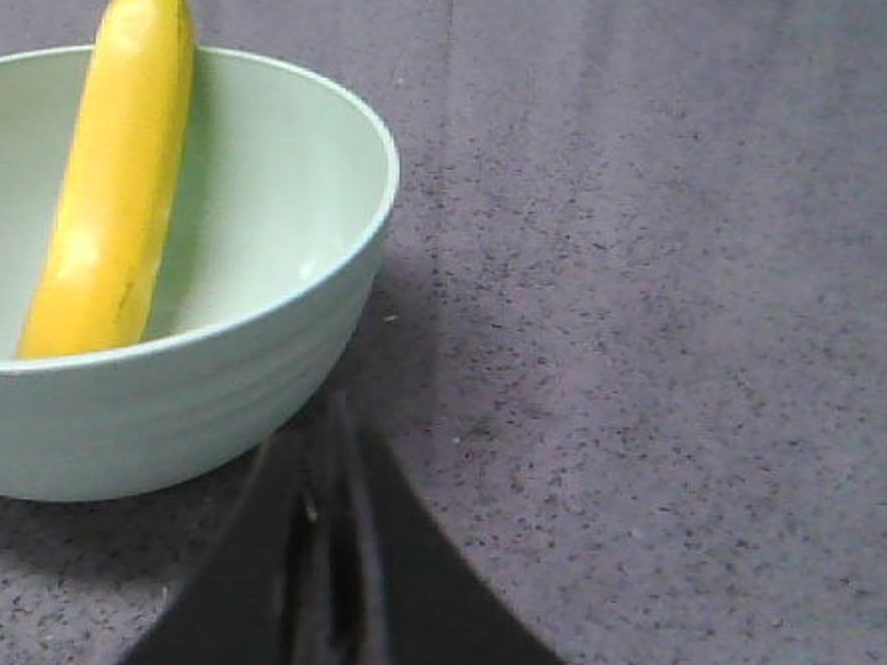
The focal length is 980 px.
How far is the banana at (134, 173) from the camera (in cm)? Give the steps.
Real span ≈ 4.0 cm
Opposite edges: (68, 157), (178, 184)
Span in the image = √((178 - 68)² + (184 - 157)²) = 113 px
Depth = focal length × real span / span in the image = 980 × 4.0 / 113 = 34.7 cm
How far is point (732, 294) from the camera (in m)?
0.41
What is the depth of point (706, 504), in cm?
31.9
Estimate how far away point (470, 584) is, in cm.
8.0
